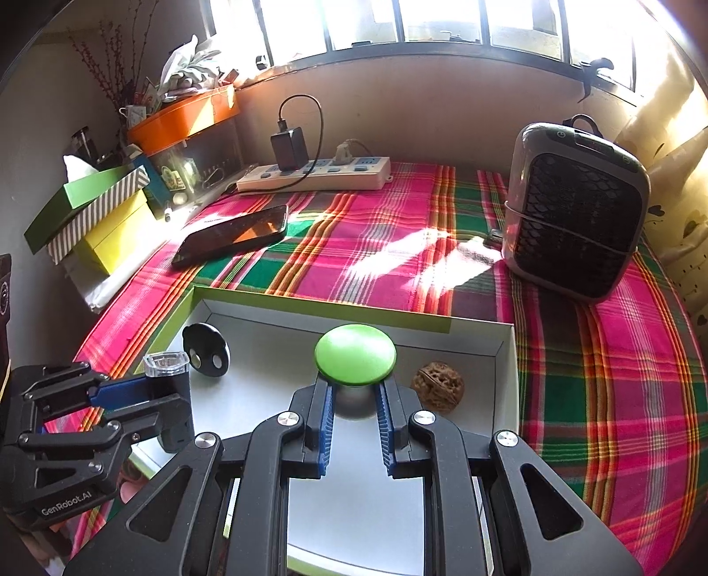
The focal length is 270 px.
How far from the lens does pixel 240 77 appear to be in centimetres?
40.9

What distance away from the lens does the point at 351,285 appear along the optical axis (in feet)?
0.754

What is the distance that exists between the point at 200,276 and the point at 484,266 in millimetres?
297

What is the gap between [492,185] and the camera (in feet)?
1.104

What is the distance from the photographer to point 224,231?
1.048ft

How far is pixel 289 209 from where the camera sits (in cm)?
35.2

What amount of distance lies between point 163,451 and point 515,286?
30.9 centimetres

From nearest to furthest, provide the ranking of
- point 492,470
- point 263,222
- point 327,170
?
1. point 492,470
2. point 263,222
3. point 327,170

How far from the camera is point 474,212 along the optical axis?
290 millimetres

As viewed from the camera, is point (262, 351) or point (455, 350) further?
point (262, 351)

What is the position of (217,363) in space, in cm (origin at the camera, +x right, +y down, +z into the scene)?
(-9.7, 4.7, 17.5)

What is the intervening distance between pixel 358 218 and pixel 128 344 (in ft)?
0.992

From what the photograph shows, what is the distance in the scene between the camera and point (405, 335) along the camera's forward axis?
0.168m

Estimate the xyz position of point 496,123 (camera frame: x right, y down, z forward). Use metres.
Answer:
(0.232, -0.280, 0.329)

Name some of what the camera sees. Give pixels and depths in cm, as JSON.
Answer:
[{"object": "walnut", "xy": [438, 386], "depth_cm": 13.4}, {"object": "charger", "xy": [289, 150], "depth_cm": 37.0}, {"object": "grey fan heater", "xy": [575, 208], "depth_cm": 13.3}, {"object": "black phone", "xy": [232, 234], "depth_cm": 30.8}, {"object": "black bear-shaped disc", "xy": [207, 350], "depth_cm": 17.2}]

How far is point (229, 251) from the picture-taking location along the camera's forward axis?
295mm

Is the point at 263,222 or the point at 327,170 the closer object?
the point at 263,222

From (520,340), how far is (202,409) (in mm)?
235
